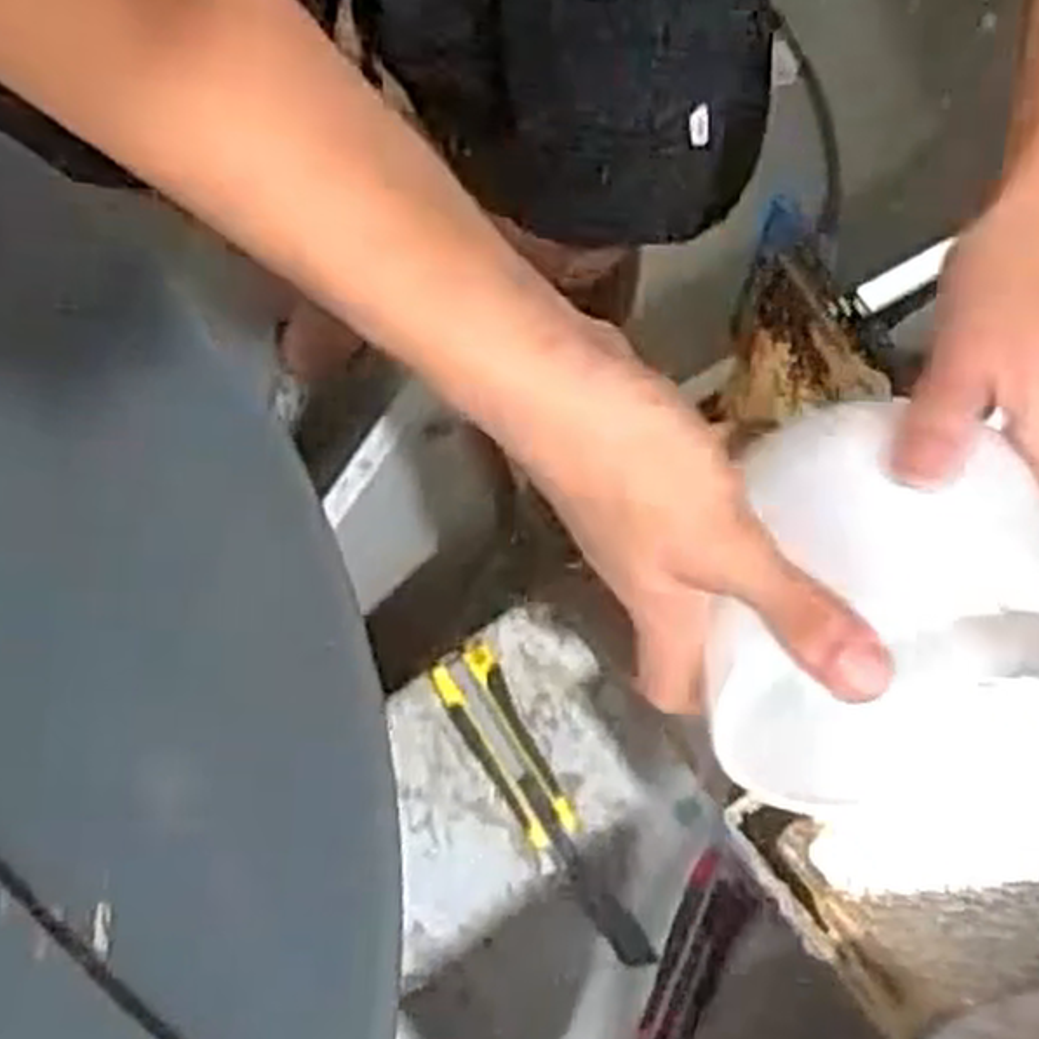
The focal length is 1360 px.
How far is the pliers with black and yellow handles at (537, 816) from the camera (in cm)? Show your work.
Edge pixels: (458, 649), (628, 966)
Real span ≈ 21.2 cm
Apparent span = √((628 − 458)² + (966 − 649)²) = 360 px
Depth = focal length × real span ÷ apparent span = 1360 × 21.2 ÷ 360 = 80.1 cm
